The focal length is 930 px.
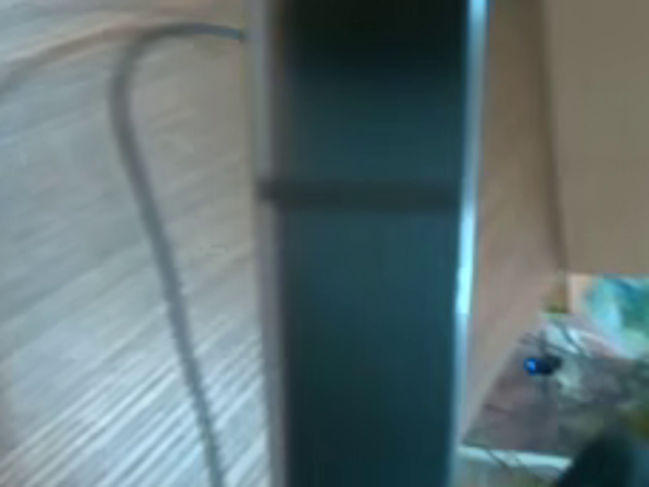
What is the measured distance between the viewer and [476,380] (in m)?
0.780

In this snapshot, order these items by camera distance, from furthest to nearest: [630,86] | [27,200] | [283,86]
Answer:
[630,86]
[27,200]
[283,86]

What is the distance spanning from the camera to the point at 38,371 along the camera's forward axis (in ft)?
1.181

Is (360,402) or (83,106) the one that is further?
(83,106)

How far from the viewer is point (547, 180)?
91.8cm

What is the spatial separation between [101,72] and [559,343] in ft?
7.532

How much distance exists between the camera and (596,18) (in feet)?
2.797

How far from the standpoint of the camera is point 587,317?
246.3 centimetres

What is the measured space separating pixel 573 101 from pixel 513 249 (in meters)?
0.173

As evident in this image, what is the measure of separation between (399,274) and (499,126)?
763 mm

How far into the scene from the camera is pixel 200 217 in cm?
44.2

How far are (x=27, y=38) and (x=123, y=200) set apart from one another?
0.263 feet

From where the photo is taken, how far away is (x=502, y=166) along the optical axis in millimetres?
798

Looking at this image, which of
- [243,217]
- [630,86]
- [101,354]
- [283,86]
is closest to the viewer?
[283,86]

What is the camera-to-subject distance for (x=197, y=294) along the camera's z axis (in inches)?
17.44

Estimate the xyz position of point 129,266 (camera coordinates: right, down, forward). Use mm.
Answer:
(-83, 10, 401)

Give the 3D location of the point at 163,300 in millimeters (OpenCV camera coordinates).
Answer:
(-72, 26, 423)

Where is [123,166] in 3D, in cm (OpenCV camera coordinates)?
(-8.4, -3.3, 39.6)

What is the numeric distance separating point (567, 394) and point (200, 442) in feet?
7.065

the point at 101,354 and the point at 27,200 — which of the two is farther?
the point at 101,354

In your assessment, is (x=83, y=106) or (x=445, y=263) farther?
(x=83, y=106)

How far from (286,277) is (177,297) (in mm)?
383

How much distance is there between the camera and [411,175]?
50 mm
